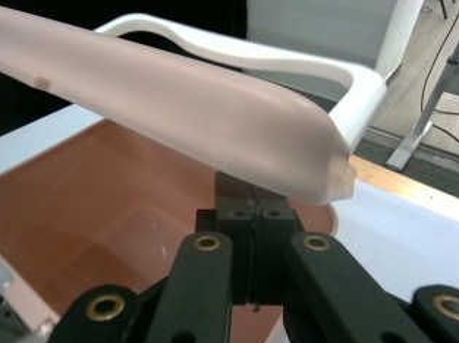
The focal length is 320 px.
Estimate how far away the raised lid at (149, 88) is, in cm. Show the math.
True span ~ 2.4 cm
Edge pixels: (133, 129), (164, 52)
Span in pixels = sqrt((164 - 133)**2 + (129 - 52)**2) = 83 px
Distance from the camera = focal length * true span / span in pixels = 320 * 2.4 / 83 = 9.3 cm
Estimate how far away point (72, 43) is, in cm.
11.0
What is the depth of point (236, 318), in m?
0.28
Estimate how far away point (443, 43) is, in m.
2.42
